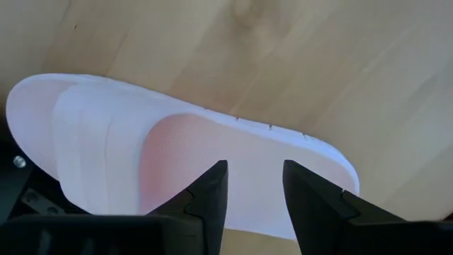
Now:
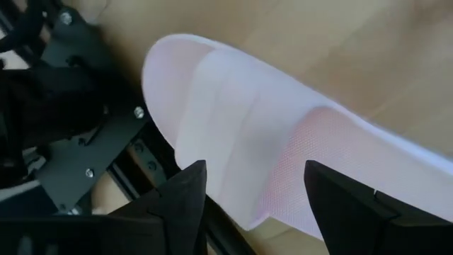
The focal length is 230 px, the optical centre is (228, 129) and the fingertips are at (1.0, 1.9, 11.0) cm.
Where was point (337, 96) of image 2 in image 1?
[203, 100]
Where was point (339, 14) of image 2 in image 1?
[180, 31]
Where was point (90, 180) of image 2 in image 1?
out of view
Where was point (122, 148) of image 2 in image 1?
[14, 202]
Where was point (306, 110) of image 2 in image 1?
[158, 120]
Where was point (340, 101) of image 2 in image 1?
[204, 104]
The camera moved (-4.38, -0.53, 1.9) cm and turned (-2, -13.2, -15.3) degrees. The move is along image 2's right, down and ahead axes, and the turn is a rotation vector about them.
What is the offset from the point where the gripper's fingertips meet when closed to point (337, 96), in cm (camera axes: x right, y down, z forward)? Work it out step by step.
Match in image 1: (203, 100)
Lens distortion: small
Without the rotation = (203, 100) rotated by (2, 13.2, 15.3) degrees = (265, 93)
Parallax in x = 265 - 337 = -72 px
Pixels from centre = 265 - 228 = 37 px
Depth = (focal length × move right - pixels from centre × move ahead) / parallax = (230 × (-4.38) - 37 × 1.9) / (-72) = (-1007.4 - 70.3) / (-72) = -1077.7 / (-72) = 15.0 cm
Right of the camera = (x - centre x) × depth / focal length = (337 - 228) × 15.0 / 230 = 7.1 cm
Down from the camera = (y - centre y) × depth / focal length = (96 - 129) × 15.0 / 230 = -2.2 cm
From the fingertips = (right, down, depth) - fingertips = (7.1, -2.2, 15.0) - (1.0, 1.9, 11.0) = (6.1, -4.1, 4.0) cm
Between the fingers? no
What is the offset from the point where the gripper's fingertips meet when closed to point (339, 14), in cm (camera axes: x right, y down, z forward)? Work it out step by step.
Match in image 1: (180, 31)
Lens distortion: small
Without the rotation = (180, 31) rotated by (2, 13.2, 15.3) degrees = (261, 20)
Parallax in x = 261 - 339 = -78 px
Pixels from centre = 261 - 228 = 33 px
Depth = (focal length × move right - pixels from centre × move ahead) / parallax = (230 × (-4.38) - 33 × 1.9) / (-78) = (-1007.4 - 62.7) / (-78) = -1070.1 / (-78) = 13.7 cm
Right of the camera ≈ 6.7 cm
Down from the camera ≈ -7.0 cm
From the fingertips = (right, down, depth) - fingertips = (6.7, -7.0, 13.7) - (1.0, 1.9, 11.0) = (5.7, -8.9, 2.7) cm
Between the fingers? no
